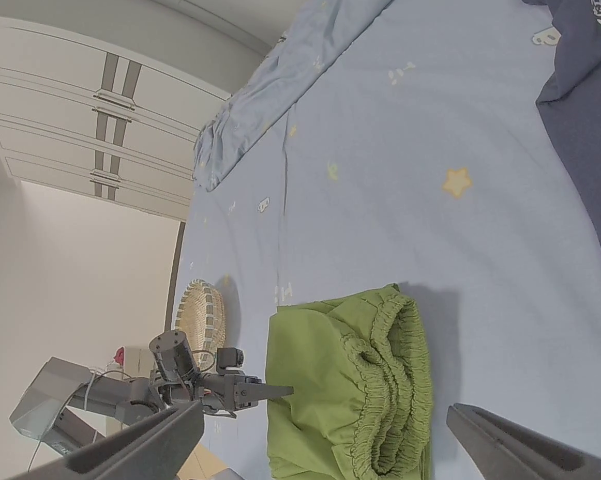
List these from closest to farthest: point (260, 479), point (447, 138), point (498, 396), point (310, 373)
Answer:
point (498, 396) → point (447, 138) → point (310, 373) → point (260, 479)

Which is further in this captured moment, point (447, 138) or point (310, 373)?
point (310, 373)

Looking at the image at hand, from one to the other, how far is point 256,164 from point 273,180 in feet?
0.54

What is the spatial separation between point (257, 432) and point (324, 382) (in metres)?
0.25

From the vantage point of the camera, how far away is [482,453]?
5.3 centimetres

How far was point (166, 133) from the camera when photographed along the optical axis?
59.65 inches

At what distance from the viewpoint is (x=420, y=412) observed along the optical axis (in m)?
0.20

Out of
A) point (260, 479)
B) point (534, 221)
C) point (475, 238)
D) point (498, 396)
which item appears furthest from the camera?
point (260, 479)

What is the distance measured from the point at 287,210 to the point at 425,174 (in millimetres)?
299

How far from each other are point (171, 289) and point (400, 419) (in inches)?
151.15

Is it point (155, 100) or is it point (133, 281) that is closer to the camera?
point (155, 100)

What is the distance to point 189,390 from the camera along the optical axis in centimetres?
31.3

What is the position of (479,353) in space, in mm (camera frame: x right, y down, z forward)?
(161, 98, 196)

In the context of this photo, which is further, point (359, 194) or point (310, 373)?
point (359, 194)

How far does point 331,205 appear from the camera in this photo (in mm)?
434

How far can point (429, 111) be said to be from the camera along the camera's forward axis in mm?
322

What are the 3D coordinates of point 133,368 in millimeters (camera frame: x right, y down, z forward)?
(-1904, 1362, 2513)

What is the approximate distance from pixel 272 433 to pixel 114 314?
3.65 m

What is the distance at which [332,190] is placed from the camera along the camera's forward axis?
1.454ft

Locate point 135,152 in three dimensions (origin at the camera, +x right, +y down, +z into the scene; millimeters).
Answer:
(-1102, -610, 1632)

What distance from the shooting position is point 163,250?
11.826 ft

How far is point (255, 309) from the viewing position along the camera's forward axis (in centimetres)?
54.5

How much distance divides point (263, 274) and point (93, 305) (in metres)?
3.52
